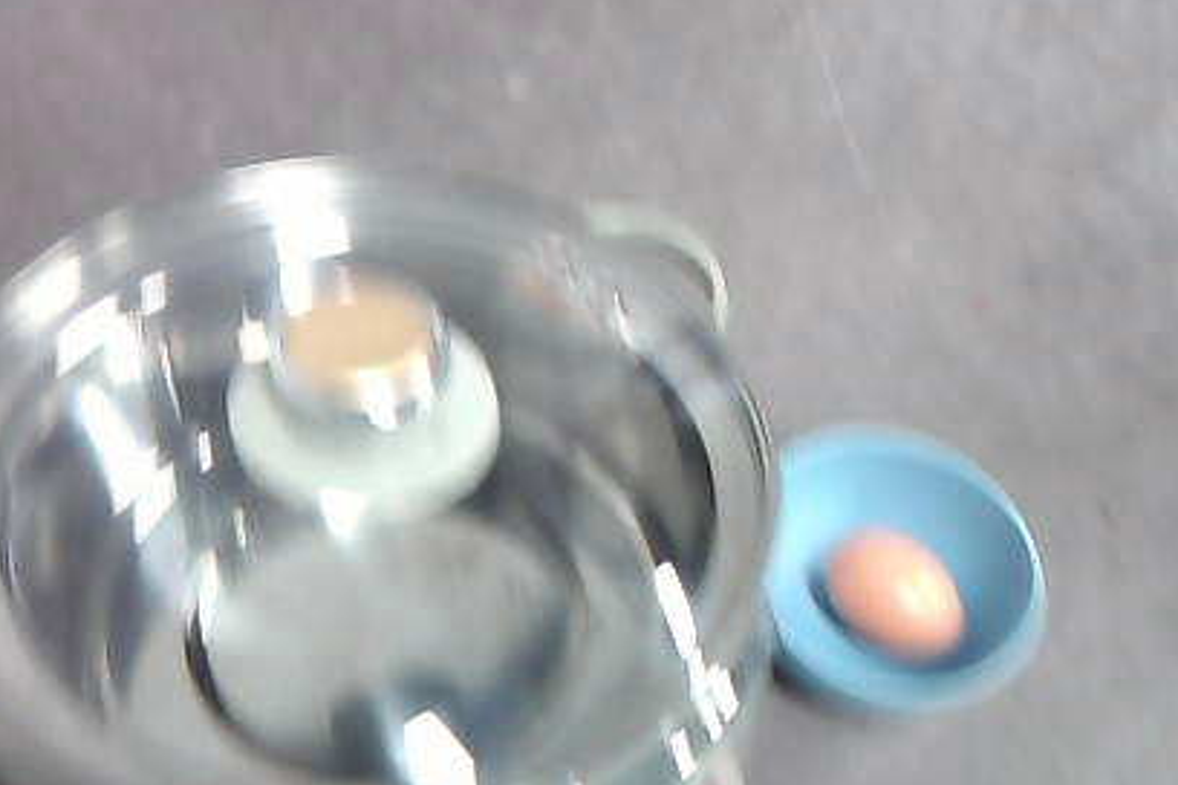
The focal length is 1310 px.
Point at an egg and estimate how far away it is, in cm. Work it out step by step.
Location: (890, 584)
Endpoints: (838, 546), (956, 644)
Apparent size = sqrt((956 - 838)^2 + (644 - 546)^2) = 153 px
True size ≈ 6.1 cm
Distance = focal length * true size / apparent size = 1310 * 6.1 / 153 = 52.2 cm
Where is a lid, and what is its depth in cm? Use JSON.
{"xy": [345, 486], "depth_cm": 34.4}
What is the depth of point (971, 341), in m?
0.635
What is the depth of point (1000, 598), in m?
0.509
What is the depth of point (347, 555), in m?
0.482
